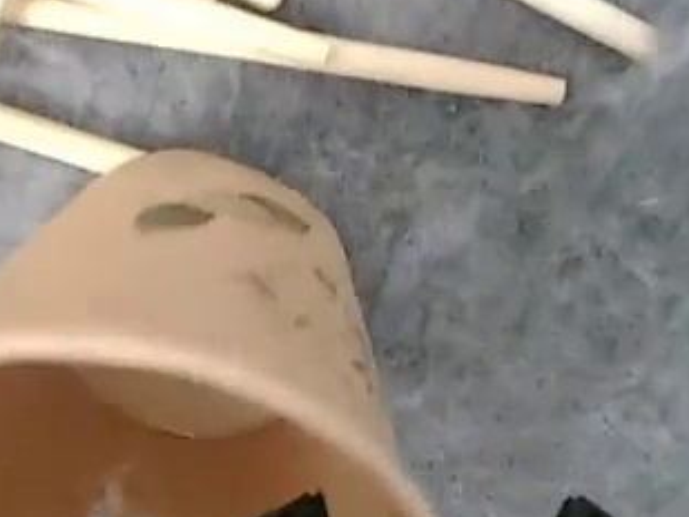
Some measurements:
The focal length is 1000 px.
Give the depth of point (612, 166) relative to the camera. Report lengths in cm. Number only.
17.6

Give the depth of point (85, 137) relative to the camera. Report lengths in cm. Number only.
17.4

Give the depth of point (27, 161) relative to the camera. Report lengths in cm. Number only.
18.0

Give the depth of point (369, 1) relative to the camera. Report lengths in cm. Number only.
17.1

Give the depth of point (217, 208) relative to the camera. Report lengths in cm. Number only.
14.4

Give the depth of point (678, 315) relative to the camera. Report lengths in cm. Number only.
18.2

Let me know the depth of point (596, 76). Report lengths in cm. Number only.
17.2

